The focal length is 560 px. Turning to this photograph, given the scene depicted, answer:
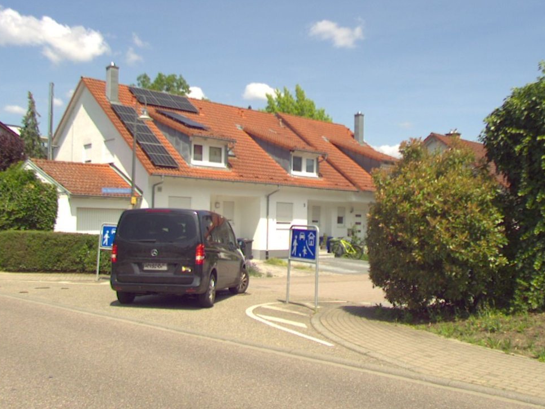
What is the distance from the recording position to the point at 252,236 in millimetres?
26474

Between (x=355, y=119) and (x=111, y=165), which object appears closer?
(x=111, y=165)

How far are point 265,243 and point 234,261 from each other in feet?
42.4

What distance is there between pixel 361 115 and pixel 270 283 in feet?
69.0

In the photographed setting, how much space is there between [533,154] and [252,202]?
19342 mm

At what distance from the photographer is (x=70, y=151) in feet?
93.0

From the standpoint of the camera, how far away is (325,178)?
2944cm

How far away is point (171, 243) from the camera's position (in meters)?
9.87

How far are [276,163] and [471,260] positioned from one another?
19463mm

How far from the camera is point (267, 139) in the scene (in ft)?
94.0

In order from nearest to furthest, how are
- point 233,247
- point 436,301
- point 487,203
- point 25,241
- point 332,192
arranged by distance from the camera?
point 487,203
point 436,301
point 233,247
point 25,241
point 332,192

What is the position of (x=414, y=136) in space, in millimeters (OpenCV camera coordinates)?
(2314, -1075, 9191)

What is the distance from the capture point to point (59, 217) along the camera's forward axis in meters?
20.6

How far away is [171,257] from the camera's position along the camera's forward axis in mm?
9861

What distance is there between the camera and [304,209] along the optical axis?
2815 centimetres

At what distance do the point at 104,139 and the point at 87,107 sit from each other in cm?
265

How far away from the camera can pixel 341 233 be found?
103 feet

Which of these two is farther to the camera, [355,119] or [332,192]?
[355,119]

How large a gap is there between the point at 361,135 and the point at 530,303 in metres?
29.6

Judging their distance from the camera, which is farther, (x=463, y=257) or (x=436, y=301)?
(x=436, y=301)

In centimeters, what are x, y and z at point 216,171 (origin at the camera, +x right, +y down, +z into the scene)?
(-245, -138, 2421)

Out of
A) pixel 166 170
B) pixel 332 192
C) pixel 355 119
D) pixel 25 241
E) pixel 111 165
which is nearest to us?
pixel 25 241

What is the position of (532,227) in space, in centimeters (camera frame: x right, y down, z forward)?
(369, 31, 804)
